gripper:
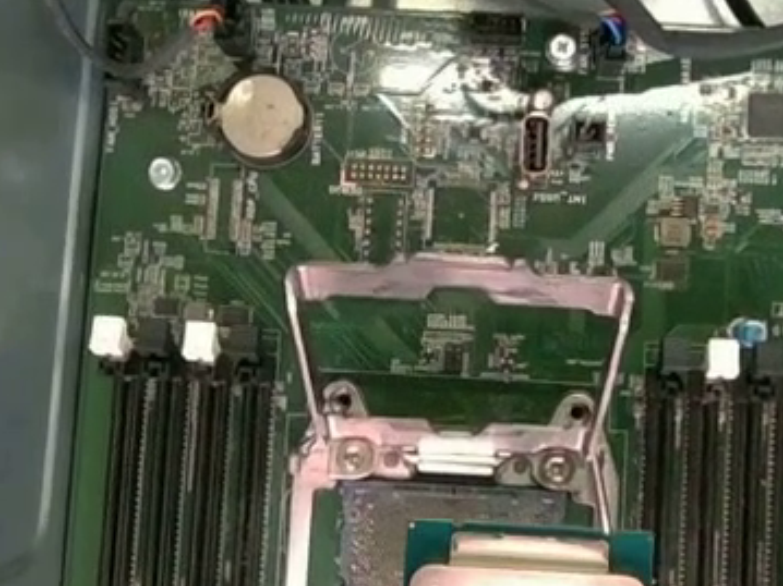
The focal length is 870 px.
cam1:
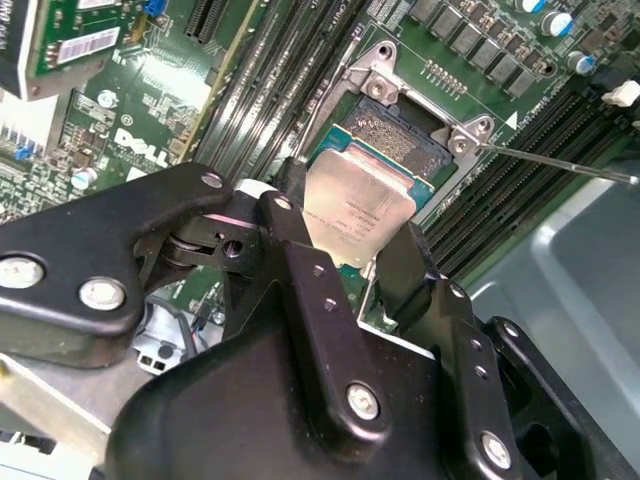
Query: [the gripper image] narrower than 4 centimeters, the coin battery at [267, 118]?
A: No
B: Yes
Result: B
